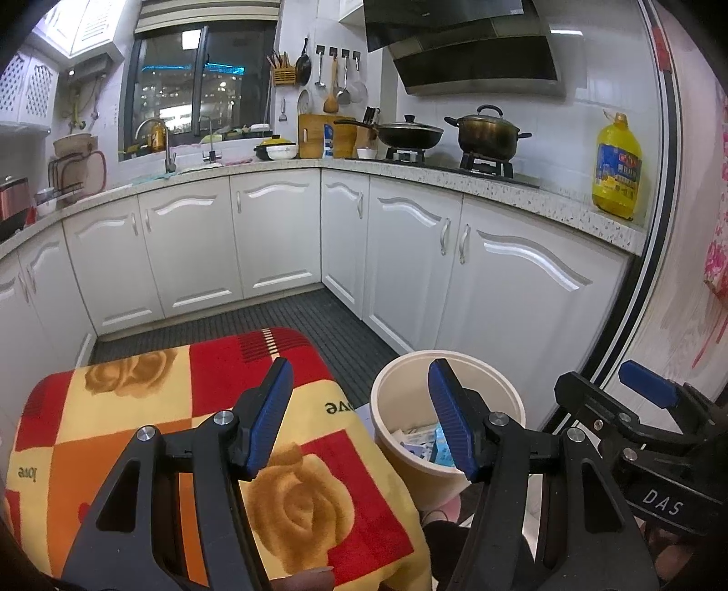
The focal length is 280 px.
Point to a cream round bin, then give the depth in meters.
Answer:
(501, 387), 0.453 meters

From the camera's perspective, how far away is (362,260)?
117.8cm

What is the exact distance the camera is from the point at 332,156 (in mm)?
1372

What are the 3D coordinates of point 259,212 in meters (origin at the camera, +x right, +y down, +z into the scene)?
(-0.487, -0.412, 1.255)

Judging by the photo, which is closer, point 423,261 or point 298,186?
point 423,261

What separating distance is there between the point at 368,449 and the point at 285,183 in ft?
4.191

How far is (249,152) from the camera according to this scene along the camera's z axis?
4.841 ft

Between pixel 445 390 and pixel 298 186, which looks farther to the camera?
pixel 298 186

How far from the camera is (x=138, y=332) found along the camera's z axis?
3.750 ft

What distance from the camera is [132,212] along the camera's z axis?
904 mm

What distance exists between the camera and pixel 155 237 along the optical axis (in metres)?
1.018

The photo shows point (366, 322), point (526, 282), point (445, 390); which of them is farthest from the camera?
point (366, 322)

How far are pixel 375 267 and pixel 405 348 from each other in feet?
1.107

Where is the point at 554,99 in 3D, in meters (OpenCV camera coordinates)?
(0.765, -0.783, 0.688)

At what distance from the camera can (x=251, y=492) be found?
21.1 cm

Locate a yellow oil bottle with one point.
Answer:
[617,168]

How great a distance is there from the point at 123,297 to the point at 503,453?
5.095 feet

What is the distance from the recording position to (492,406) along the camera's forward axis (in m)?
0.468

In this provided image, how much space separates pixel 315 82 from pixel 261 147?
1.722 feet

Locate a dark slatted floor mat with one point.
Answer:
(282, 318)
